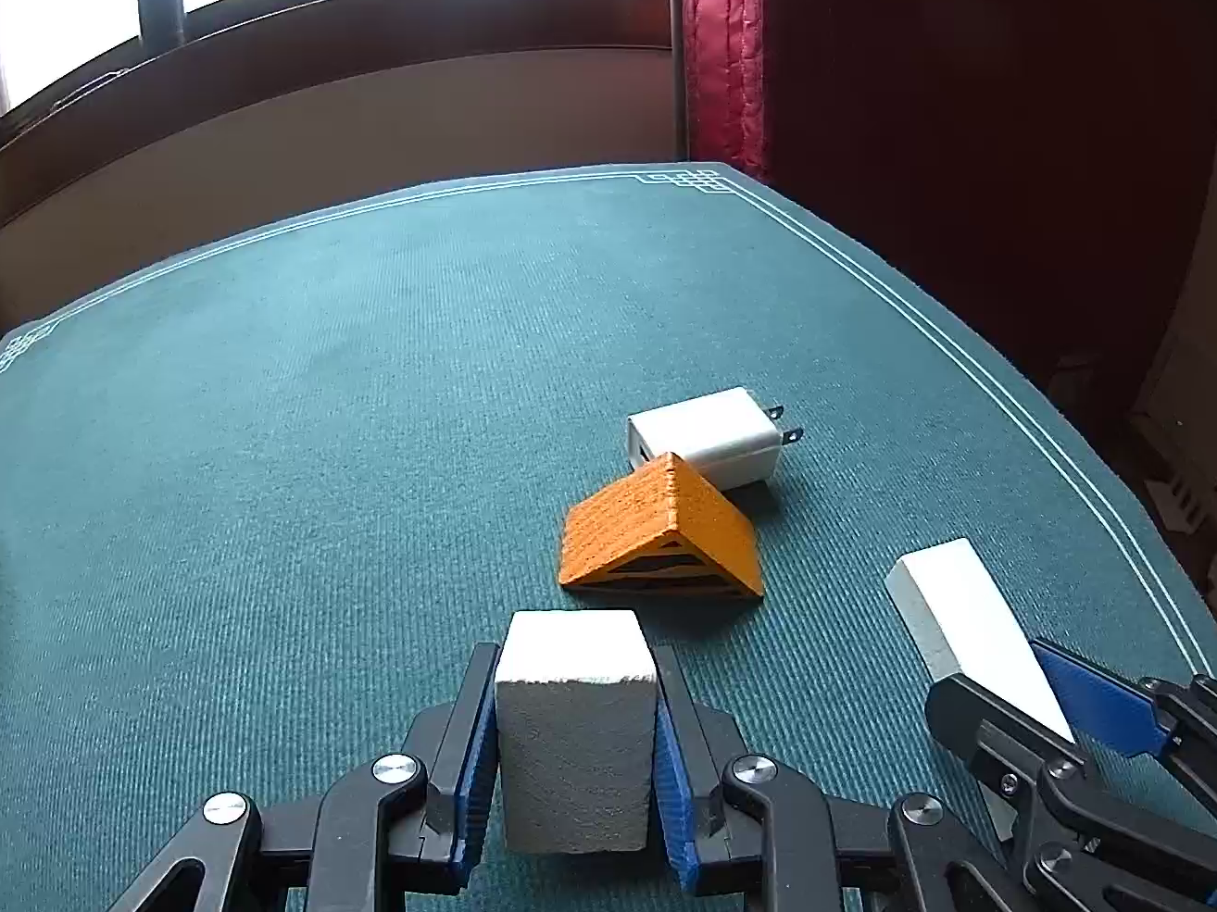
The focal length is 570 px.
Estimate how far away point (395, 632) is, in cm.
15.2
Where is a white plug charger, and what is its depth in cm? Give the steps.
Location: (708, 434)
Edge pixels: (704, 396), (727, 489)
Apparent size = sqrt((727 - 704)^2 + (489 - 396)^2) = 96 px
True size: about 3.1 cm
Depth = focal length * true size / apparent size = 570 * 3.1 / 96 = 18.4 cm
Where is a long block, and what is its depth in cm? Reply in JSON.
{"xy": [962, 615], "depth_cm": 13.1}
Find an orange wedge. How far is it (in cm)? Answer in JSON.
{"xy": [651, 532], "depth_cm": 14.2}
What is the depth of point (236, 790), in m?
0.12
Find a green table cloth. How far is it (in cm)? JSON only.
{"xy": [290, 439], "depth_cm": 20.9}
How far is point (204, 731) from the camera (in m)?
0.13
